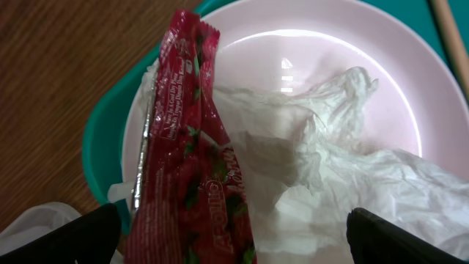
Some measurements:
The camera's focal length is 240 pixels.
From the fingertips, the distance to the light wooden chopstick at [453, 42] comes to 0.158 meters.
Relative to where the gripper currently aims, the plate at [294, 41] lies 0.036 meters right and 0.059 meters up.
In the photo, the teal tray at [101, 149] is found to the left of the gripper.
From the lens, the plate at [294, 41] is about 0.141 meters away.
The fingertips would come level with the teal tray at [101, 149] after a forward move of 0.060 meters.
